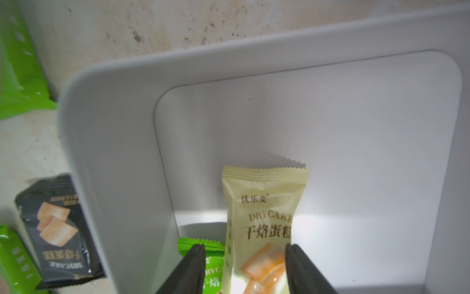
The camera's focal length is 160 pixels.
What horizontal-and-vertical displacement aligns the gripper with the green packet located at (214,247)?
1.6 cm to the left; 1.8 cm down.
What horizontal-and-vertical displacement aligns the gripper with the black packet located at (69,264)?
12.6 cm to the left; 3.8 cm down.
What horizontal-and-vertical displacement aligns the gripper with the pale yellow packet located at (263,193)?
1.5 cm to the right; 2.2 cm up.
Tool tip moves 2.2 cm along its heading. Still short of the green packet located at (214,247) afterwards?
No.
